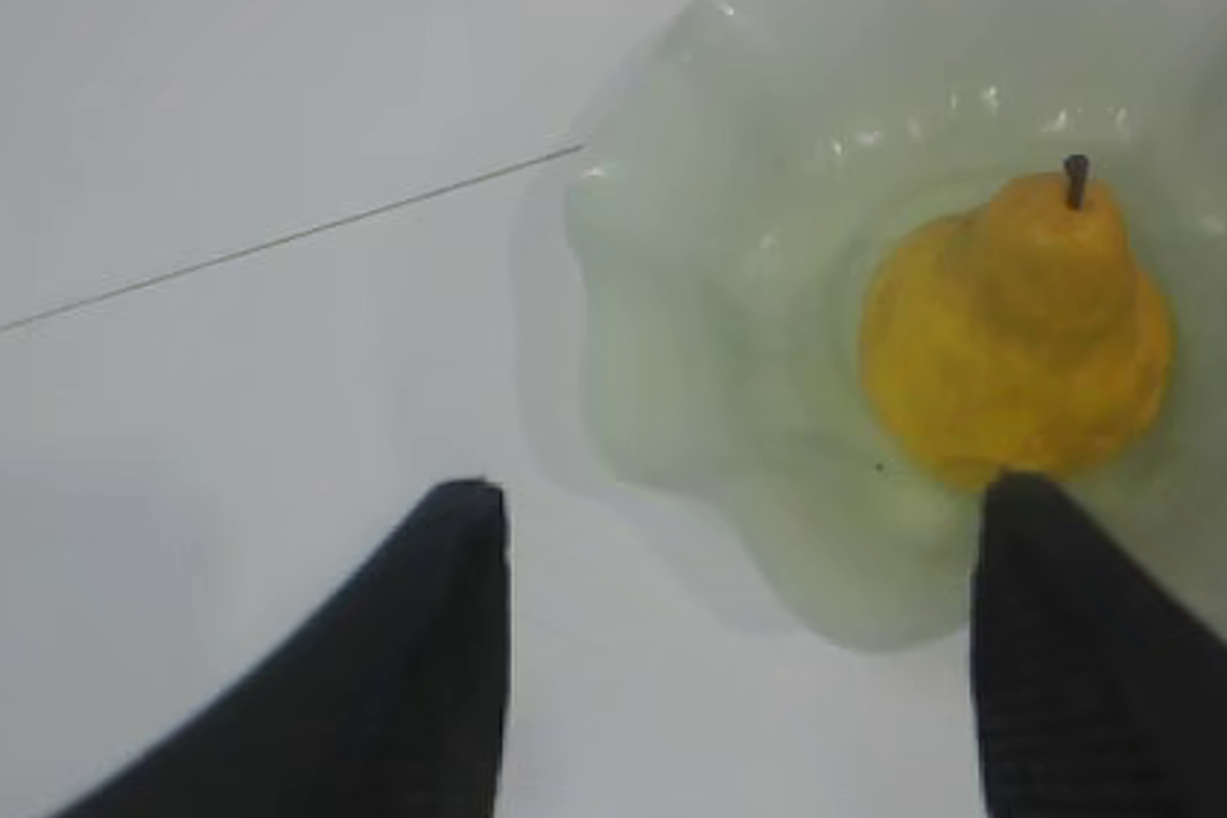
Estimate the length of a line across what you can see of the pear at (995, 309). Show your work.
True size: about 6.8 cm
Opposite edges: (950, 218), (1078, 474)
Size in the image = sqrt((1078 - 950)^2 + (474 - 218)^2) = 286 px
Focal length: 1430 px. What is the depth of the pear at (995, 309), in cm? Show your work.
Distance from the camera = focal length * true size / size in the image = 1430 * 6.8 / 286 = 34.0 cm
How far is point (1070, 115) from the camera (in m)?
0.425
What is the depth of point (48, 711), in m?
0.392
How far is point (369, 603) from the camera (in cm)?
9.5
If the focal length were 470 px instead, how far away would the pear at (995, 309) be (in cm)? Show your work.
Distance from the camera = focal length * true size / size in the image = 470 * 6.8 / 286 = 11.2 cm
